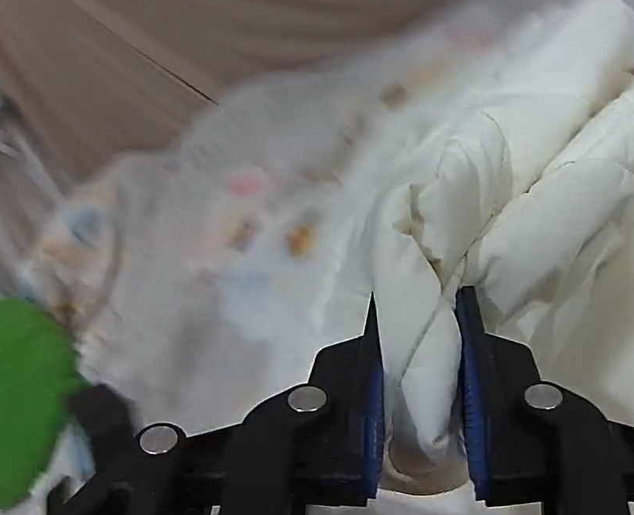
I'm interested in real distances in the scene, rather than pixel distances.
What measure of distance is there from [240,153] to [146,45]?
27.1cm

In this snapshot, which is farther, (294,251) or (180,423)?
(294,251)

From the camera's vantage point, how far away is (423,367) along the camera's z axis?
0.102m

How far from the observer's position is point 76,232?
2.817ft

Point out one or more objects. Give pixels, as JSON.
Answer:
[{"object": "cream garment", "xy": [584, 160]}]

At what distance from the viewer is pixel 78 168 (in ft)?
3.245

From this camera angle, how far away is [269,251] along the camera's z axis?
575 mm

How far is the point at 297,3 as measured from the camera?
0.622 meters

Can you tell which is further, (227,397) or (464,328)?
(227,397)

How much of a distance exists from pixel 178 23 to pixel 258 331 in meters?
0.517

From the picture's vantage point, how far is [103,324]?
788mm

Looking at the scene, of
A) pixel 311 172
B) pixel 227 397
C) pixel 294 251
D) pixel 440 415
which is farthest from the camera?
pixel 311 172

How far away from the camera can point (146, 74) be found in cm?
82.2

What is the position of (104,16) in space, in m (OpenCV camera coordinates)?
(-0.392, -0.392, 0.717)

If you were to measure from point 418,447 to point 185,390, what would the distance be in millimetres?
447

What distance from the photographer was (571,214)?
12.7cm

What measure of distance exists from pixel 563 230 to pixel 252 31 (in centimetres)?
67.6

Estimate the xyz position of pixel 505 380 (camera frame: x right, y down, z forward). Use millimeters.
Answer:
(35, 24, 86)
